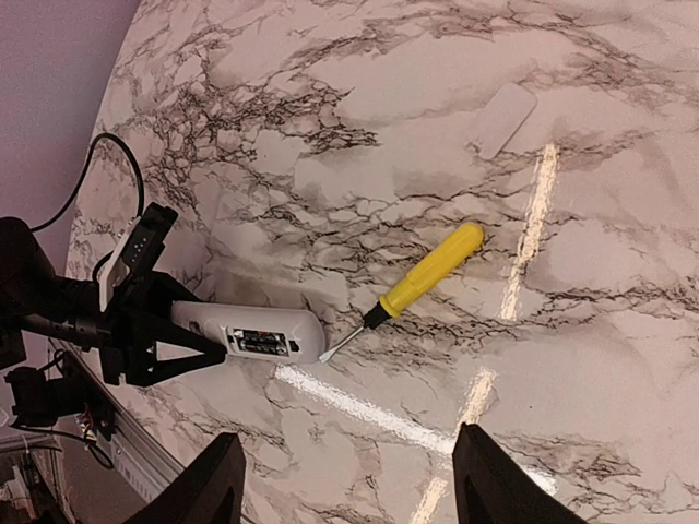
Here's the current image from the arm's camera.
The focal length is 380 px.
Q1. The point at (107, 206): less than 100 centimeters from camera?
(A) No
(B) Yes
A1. (B) Yes

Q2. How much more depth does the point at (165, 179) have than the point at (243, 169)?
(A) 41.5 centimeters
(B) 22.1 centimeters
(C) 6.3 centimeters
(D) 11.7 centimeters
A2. (C) 6.3 centimeters

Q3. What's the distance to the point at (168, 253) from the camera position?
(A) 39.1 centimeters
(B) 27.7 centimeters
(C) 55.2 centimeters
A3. (A) 39.1 centimeters

